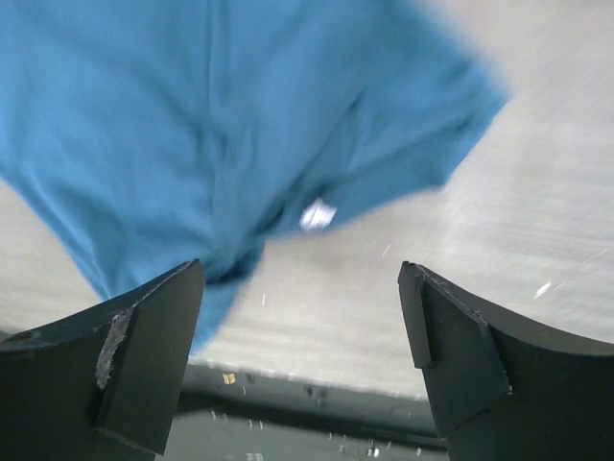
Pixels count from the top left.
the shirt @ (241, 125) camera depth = 25 cm
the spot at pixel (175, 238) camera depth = 27 cm
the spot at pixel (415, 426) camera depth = 28 cm
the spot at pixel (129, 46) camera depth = 25 cm
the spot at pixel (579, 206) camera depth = 25 cm
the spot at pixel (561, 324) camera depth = 26 cm
